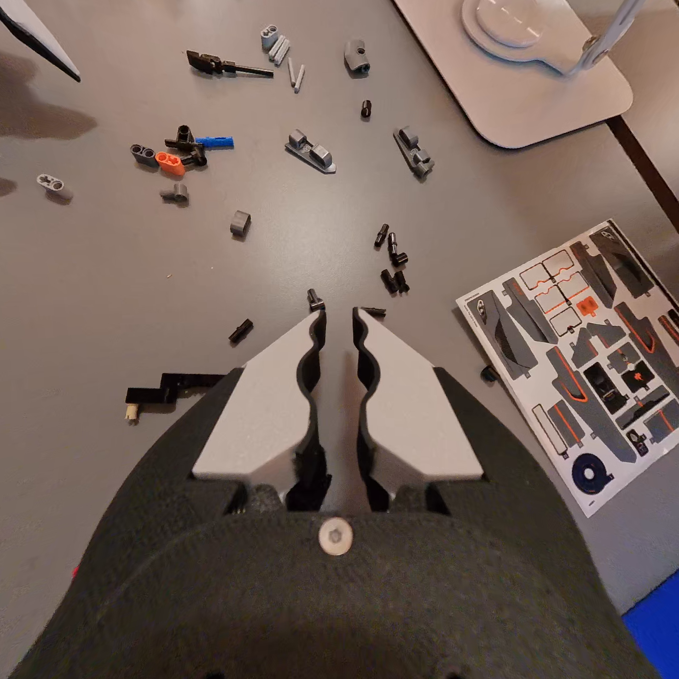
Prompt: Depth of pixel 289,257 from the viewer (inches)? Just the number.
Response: 7.3

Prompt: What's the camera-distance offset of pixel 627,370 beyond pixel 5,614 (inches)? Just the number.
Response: 2.6

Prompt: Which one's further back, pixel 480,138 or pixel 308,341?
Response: pixel 480,138

